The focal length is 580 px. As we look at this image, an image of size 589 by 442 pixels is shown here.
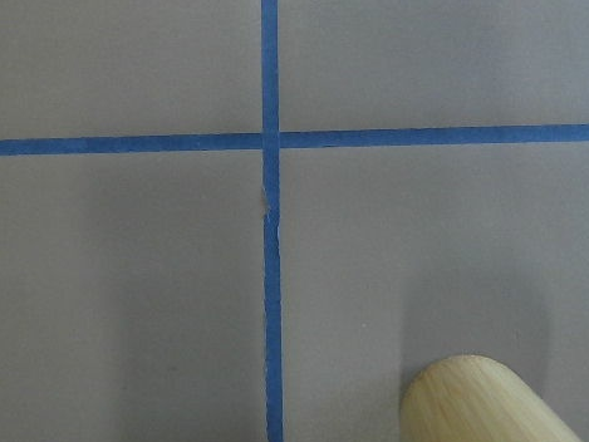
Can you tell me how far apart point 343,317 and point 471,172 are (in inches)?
4.58

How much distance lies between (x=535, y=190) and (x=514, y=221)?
0.89 inches

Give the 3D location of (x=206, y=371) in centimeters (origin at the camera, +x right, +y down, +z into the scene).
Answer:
(-5.4, 9.2, 36.2)

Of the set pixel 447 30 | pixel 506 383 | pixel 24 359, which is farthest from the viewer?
pixel 24 359

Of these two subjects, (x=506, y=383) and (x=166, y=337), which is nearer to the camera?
(x=506, y=383)

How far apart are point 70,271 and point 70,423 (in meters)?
0.095

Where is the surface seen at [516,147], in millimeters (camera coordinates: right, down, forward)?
(133, -44, 344)

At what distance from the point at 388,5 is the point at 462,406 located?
9.12 inches

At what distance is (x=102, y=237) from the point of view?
36.4cm

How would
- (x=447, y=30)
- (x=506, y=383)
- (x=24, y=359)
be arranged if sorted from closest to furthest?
1. (x=506, y=383)
2. (x=447, y=30)
3. (x=24, y=359)

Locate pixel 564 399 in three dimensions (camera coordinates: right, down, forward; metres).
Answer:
(0.160, 0.106, 0.347)

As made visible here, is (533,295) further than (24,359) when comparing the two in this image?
No

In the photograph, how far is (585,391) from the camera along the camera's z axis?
346mm

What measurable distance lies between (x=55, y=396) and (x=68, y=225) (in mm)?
107

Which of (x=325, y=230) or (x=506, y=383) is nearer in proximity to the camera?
(x=506, y=383)

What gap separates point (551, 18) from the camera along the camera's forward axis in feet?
1.114

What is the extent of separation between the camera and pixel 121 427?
367 mm

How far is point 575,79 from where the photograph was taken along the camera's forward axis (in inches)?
13.38

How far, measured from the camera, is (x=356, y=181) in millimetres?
351

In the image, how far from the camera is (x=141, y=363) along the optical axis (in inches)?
14.37

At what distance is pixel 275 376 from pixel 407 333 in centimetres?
8.4

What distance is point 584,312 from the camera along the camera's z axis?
1.131ft

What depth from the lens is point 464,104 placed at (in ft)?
1.132
